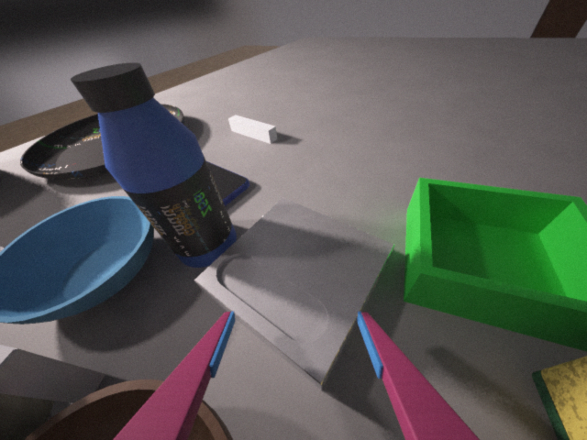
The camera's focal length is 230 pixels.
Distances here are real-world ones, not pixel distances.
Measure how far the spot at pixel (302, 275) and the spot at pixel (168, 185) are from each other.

Approximately 3.8 in.

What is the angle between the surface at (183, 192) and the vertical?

Approximately 0°.

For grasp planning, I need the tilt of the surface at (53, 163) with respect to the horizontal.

Approximately 14°.

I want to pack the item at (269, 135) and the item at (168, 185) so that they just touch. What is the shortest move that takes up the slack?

Approximately 5.9 in.

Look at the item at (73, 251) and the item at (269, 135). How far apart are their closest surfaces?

Approximately 7.0 in.

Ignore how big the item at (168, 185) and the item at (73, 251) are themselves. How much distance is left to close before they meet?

Approximately 0.2 in.

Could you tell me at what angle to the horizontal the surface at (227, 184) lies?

Approximately 0°.

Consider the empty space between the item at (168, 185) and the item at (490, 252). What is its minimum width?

Approximately 5.3 in.

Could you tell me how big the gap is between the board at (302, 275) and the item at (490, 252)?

Approximately 0.4 in.

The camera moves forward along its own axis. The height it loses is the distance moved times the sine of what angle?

Approximately 46°.

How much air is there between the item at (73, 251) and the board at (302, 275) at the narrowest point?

Approximately 1.7 in.

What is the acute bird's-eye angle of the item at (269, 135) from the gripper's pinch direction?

Approximately 38°.

